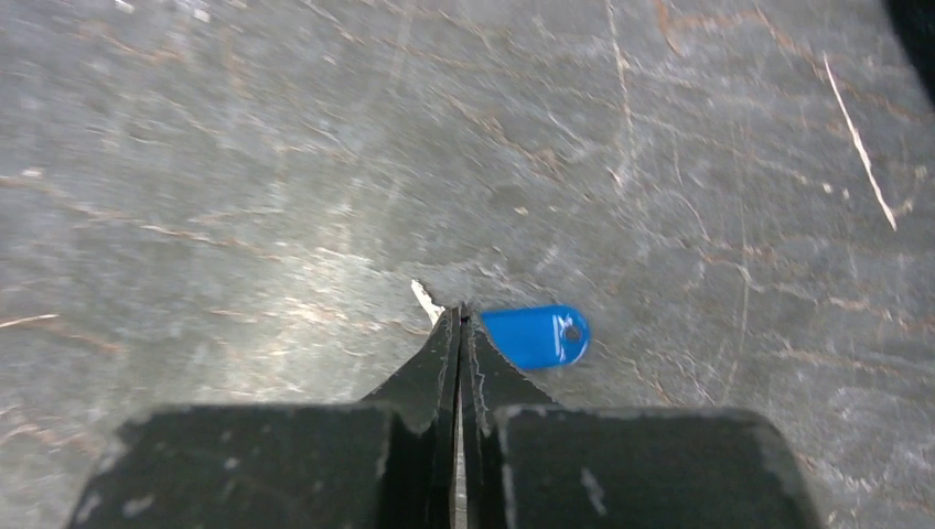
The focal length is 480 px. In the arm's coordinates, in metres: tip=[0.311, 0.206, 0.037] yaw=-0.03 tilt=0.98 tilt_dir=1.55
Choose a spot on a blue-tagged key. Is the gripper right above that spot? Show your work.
Blue-tagged key: pixel (540, 335)
Spot straight below the gripper: (462, 318)
Offset right in the picture ≈ 0.028 m
Offset up in the picture ≈ -0.006 m
Picture right, in the arm's axes = (cos(yaw), sin(yaw)) = (cos(-0.03), sin(-0.03)) = (1.000, -0.030)
Picture up, in the arm's axes = (-sin(yaw), cos(yaw)) = (0.030, 1.000)
Move = offset right × picture right + offset up × picture up = 0.028 × (1.000, -0.030) + (-0.006) × (0.030, 1.000) = (0.028, -0.007) m
Goal = tip + move = (0.311, 0.206) + (0.028, -0.007) = (0.339, 0.199) m
Length of the move = √(0.028² + (-0.007)²) = 0.029 m
Lined up (within 0.02 m)? 0.029 ≥ 0.02, so no
